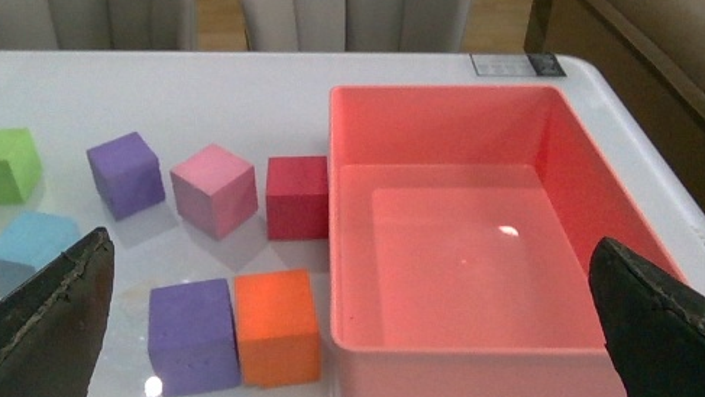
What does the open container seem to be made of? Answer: Smooth plastic
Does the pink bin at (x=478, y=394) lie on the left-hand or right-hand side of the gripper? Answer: right
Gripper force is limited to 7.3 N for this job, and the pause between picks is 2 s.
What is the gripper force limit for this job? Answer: 7.3 N
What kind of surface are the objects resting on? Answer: They are on a smooth, white, tabletop-like surface.
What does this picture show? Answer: Several colored cubes sit beside an empty pinkish-red bin on a white surface, with dark gripper fingers at the left and right edges.
